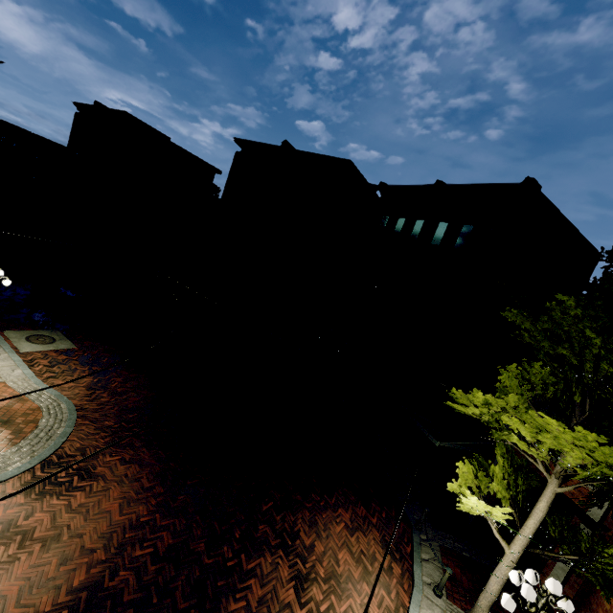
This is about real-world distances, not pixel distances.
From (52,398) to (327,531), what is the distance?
1035cm

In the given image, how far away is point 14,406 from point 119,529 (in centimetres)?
576

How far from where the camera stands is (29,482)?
782 cm

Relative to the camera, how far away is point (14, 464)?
26.5 ft

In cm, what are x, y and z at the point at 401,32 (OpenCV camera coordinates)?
(2414, -6950, 7762)

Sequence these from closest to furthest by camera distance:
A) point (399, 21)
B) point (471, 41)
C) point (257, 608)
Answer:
point (257, 608) < point (471, 41) < point (399, 21)

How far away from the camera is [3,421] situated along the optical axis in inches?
362

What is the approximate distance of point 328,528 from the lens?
386 inches

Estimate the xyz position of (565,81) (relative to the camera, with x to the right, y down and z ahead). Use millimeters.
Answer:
(53334, -46236, 63094)

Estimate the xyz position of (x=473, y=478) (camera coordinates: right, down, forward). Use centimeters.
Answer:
(487, 500, 892)

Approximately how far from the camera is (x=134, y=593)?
253 inches

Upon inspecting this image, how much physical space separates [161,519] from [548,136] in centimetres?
9202

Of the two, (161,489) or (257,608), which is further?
(161,489)

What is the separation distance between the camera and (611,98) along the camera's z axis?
5906cm

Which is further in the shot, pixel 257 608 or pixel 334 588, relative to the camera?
pixel 334 588

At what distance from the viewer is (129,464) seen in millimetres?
9422

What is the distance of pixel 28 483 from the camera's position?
7785mm

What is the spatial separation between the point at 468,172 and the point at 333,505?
3485 inches

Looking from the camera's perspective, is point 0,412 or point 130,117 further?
point 130,117

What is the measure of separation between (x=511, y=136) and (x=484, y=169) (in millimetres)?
8130

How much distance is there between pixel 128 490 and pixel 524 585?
31.1ft

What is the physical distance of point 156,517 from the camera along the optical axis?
8125 mm

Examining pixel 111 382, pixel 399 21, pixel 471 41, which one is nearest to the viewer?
pixel 111 382
